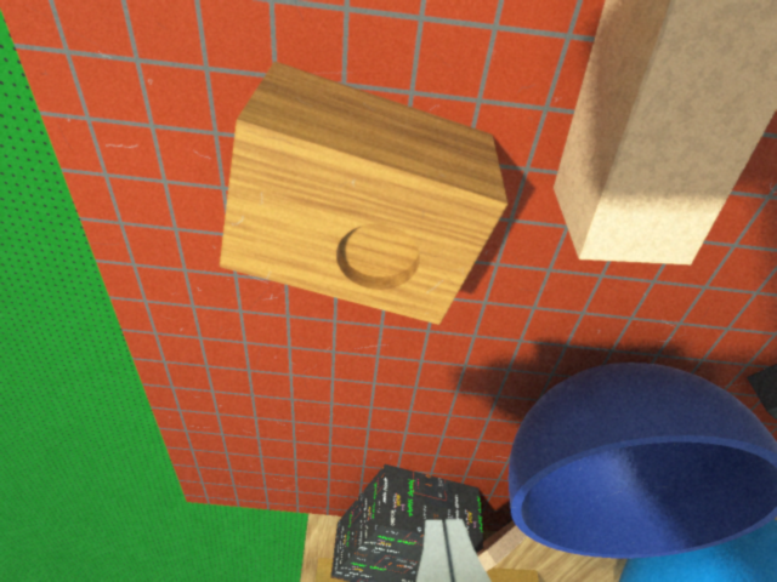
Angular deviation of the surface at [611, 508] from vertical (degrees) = 14
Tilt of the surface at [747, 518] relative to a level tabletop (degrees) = 89
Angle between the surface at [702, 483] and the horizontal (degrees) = 73
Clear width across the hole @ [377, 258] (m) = 0.03
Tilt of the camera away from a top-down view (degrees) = 42
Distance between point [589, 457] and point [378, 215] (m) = 0.23
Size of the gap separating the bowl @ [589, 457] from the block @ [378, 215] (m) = 0.09
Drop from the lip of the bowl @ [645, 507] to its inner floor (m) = 0.06
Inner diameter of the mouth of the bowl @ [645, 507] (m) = 0.12
